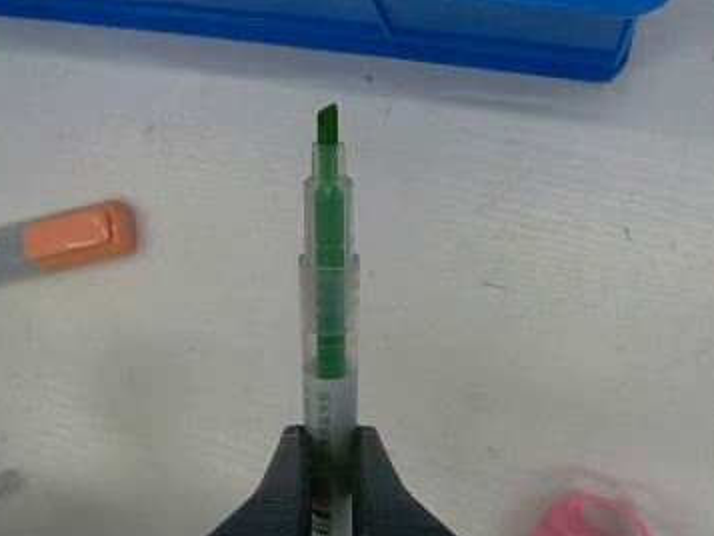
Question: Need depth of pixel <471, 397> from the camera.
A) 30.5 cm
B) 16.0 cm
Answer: A)

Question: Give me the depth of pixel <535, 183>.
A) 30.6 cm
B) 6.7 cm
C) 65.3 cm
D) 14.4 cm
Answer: A)

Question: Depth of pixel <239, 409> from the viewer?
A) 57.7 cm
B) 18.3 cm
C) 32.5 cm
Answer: C)

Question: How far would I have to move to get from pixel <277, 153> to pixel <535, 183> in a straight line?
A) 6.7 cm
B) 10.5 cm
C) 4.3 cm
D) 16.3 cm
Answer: B)

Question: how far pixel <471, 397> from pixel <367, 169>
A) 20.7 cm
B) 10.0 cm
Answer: B)

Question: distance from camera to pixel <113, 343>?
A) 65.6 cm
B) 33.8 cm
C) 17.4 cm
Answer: B)

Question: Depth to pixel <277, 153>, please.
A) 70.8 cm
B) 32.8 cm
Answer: B)

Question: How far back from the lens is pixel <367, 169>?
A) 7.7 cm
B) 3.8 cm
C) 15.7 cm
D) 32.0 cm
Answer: D)

